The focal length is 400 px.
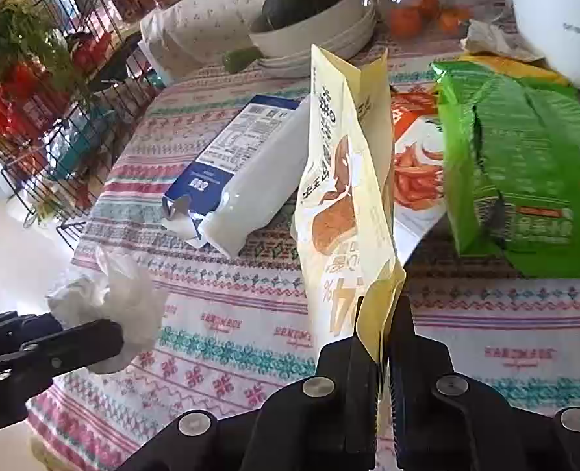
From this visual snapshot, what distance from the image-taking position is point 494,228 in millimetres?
170

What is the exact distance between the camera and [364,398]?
81 mm

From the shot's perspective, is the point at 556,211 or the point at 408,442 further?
the point at 556,211

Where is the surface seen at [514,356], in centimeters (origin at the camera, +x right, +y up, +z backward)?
(12.3, -7.2, -19.3)

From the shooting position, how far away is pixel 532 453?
0.193ft

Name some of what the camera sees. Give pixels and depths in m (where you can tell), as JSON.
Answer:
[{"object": "wire rack", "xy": [30, 113]}, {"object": "yellow snack pouch", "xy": [348, 191]}, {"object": "green bag", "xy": [536, 171], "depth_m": 0.179}]

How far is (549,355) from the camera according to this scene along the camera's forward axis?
0.18m

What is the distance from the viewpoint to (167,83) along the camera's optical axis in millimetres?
787

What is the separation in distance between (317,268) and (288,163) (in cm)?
18.2

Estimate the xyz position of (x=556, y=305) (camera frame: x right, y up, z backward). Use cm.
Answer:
(15.4, -4.5, -19.5)

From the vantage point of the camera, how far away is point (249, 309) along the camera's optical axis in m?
0.30

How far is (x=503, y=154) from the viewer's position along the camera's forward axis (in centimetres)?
18.8

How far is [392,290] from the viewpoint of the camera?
0.10 metres

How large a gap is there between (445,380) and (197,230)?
298 millimetres

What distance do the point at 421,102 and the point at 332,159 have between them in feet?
0.57

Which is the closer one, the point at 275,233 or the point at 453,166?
the point at 453,166

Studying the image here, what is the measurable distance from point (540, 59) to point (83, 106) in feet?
2.12

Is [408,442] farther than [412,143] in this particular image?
No
